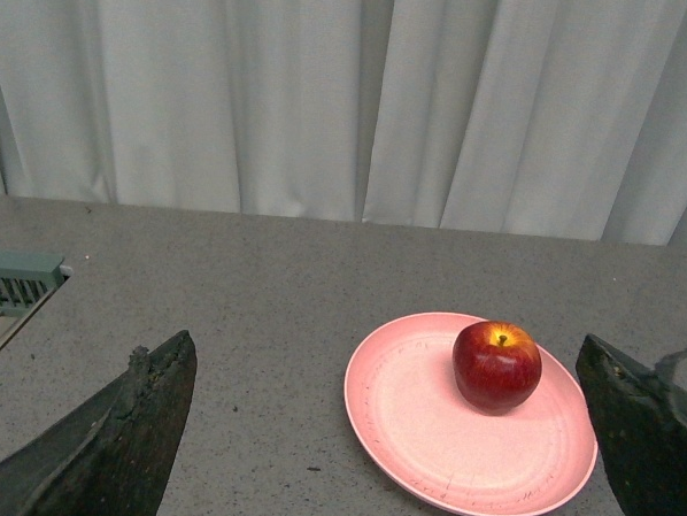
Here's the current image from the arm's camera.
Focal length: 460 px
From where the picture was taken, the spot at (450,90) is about 64 centimeters away.
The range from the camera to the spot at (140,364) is 8 centimeters.
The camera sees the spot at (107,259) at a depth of 61 centimeters.
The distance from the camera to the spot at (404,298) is 58 centimeters.
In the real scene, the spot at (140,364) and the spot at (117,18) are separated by 67 centimeters, point to point.
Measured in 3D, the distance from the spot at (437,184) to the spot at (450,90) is 14 centimeters.
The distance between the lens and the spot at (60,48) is 63 centimeters.
